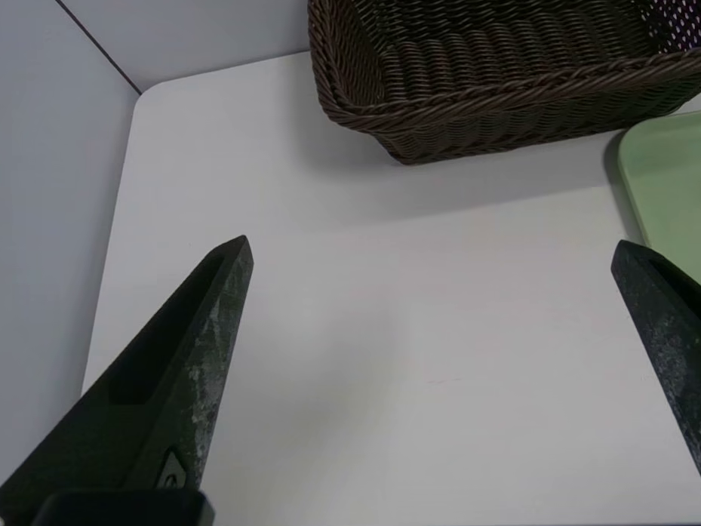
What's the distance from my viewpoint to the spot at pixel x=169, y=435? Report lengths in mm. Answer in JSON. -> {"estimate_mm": 77}
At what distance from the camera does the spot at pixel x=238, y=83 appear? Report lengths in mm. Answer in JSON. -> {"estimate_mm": 500}
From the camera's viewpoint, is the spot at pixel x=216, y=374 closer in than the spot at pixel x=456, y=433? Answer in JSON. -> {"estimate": true}
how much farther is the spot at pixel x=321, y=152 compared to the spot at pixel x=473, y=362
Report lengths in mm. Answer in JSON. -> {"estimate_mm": 114}
